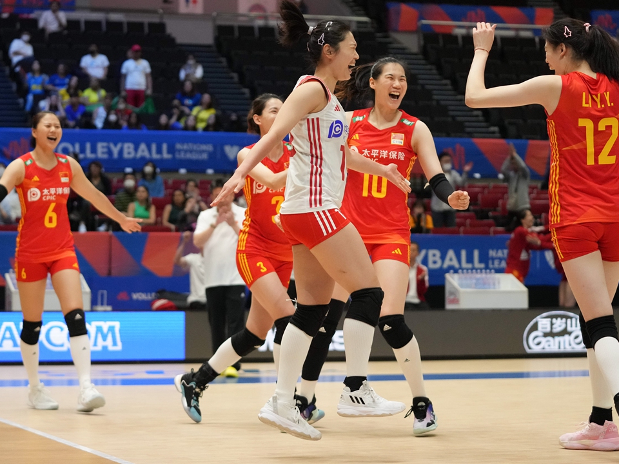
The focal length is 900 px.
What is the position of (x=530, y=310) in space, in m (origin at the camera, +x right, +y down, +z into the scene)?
(2.78, 0.98, 11.24)

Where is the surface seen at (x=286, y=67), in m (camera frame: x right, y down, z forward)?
(-0.50, -3.59, 19.60)

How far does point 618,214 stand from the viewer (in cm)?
450

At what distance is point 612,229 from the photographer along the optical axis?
4.50m

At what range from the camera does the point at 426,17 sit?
23180 millimetres

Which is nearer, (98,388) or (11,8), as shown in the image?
(98,388)

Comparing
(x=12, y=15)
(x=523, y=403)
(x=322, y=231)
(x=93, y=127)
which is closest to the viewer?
(x=322, y=231)

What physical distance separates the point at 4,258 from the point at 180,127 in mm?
6169

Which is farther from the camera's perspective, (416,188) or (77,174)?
(416,188)

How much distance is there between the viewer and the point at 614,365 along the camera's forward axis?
4.30 meters

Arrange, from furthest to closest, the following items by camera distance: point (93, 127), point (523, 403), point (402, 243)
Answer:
point (93, 127) > point (523, 403) > point (402, 243)

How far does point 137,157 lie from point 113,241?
4.31 m

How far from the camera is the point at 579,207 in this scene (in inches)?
177

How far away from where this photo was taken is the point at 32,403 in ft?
21.1

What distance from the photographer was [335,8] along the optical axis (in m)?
24.0

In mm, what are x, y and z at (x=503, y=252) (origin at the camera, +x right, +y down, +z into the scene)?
(2783, 301, 12846)

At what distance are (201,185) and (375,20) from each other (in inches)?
372

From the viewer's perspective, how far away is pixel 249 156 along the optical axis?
4.10 meters

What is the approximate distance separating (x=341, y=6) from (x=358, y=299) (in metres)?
20.6

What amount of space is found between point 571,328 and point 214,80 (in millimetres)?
11133

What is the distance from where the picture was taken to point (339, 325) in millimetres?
10623

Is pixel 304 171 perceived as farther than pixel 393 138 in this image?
No

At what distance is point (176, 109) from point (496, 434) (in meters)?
13.0
